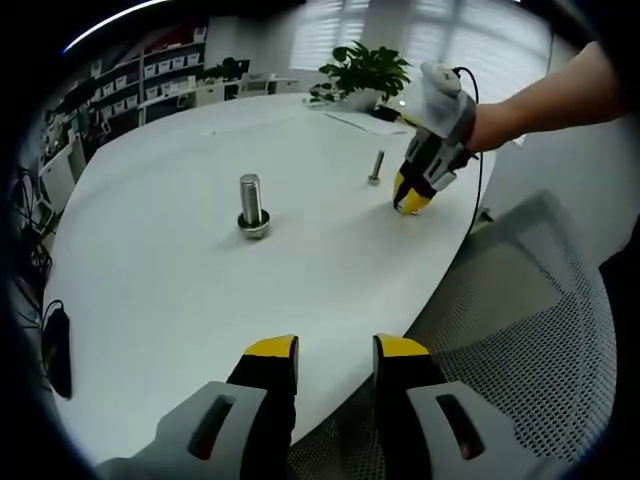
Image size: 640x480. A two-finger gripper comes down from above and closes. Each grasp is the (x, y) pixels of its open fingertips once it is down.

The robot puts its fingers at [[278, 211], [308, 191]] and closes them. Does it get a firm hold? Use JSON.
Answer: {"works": false, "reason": "misses"}

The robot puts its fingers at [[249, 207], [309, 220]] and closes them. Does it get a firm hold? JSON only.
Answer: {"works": false, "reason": "finger_hits_object"}

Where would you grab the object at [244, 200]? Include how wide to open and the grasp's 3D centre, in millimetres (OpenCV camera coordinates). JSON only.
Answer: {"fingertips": [[226, 199], [279, 209]], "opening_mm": 62, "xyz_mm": [-82, -40, 202]}

